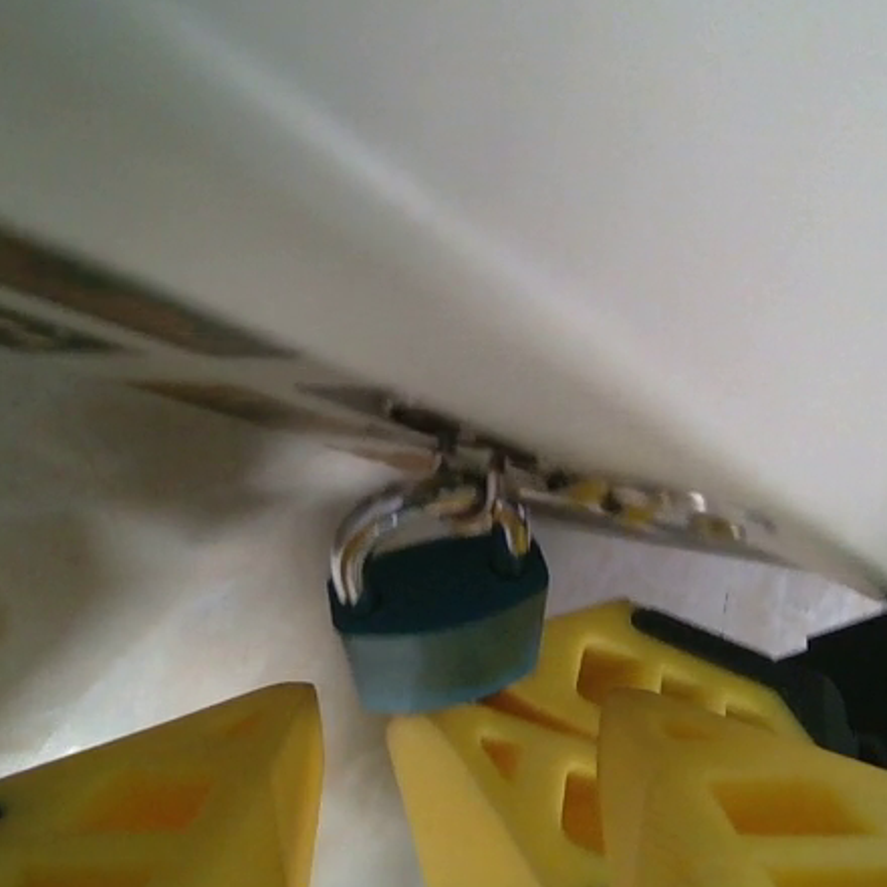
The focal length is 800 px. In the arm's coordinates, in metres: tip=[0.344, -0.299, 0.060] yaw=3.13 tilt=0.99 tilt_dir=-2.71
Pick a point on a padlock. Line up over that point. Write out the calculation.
Padlock: at (438, 621)
Going straight down, the gripper lands at: (228, 650)
Gap right in the image: about -0.001 m
Gap up in the image: about 0.013 m
Image right, in the arm's axes = (cos(yaw), sin(yaw)) = (cos(3.13), sin(3.13)) = (-1.000, 0.012)
Image up, in the arm's axes = (-sin(yaw), cos(yaw)) = (-0.012, -1.000)
Move = gap right * image right + gap up * image up = -0.001 * (-1.000, 0.012) + 0.013 * (-0.012, -1.000) = (0.001, -0.013) m
New position = tip + move = (0.344, -0.299) + (0.001, -0.013) = (0.345, -0.312) m
Length of the move = sqrt(0.001^2 + (-0.013)^2) = 0.013 m
Lined up before the move (within 0.02 m)? 0.013 < 0.02, so yes
